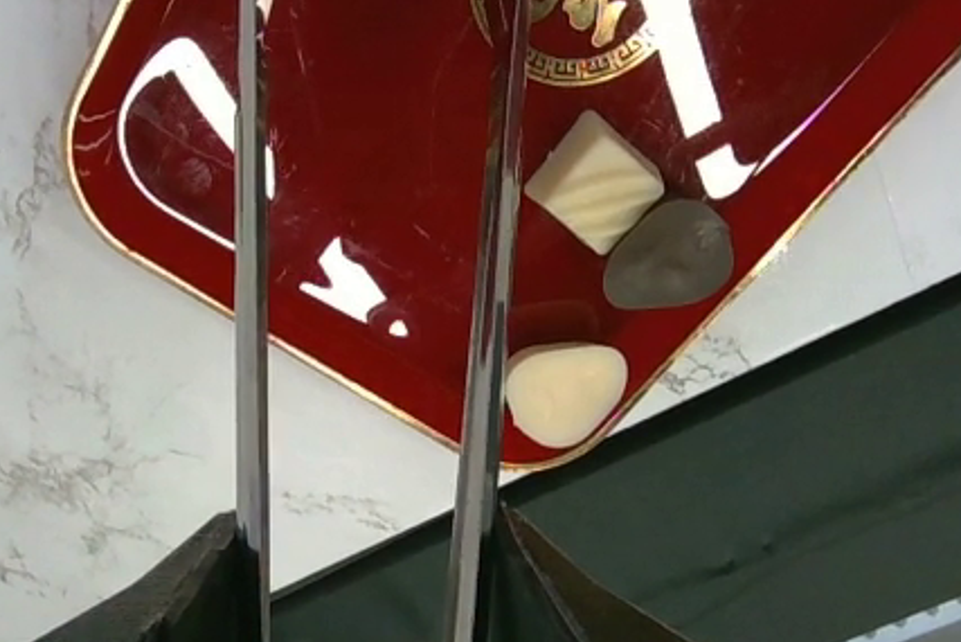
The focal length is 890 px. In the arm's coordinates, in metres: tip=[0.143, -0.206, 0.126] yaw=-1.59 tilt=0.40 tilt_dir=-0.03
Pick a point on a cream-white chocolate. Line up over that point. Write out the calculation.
Cream-white chocolate: pixel (593, 183)
Spot straight below the gripper: (365, 299)
Error right in the image ≈ 0.057 m
Error up in the image ≈ 0.035 m
Image right, in the arm's axes = (cos(yaw), sin(yaw)) = (cos(-1.59), sin(-1.59)) = (-0.019, -1.000)
Image up, in the arm's axes = (-sin(yaw), cos(yaw)) = (1.000, -0.019)
Move = error right × image right + error up × image up = 0.057 × (-0.019, -1.000) + 0.035 × (1.000, -0.019) = (0.034, -0.058) m
New position = tip + move = (0.143, -0.206) + (0.034, -0.058) = (0.177, -0.264) m
Distance to move = √(0.034² + (-0.058)²) = 0.067 m
Already lined up (within 0.02 m)? 0.067 ≥ 0.02, so no
